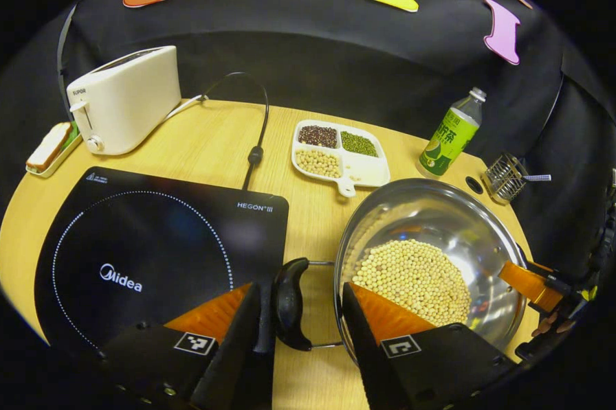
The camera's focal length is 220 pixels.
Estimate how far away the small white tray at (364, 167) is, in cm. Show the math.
Physical size: about 15.4 cm
Edge pixels: (291, 149), (389, 170)
Apparent size = sqrt((389 - 291)^2 + (170 - 149)^2) = 100 px
Distance from the camera = focal length * physical size / apparent size = 220 * 15.4 / 100 = 33.9 cm
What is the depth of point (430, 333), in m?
0.067
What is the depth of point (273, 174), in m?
0.286
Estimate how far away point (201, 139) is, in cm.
30.9
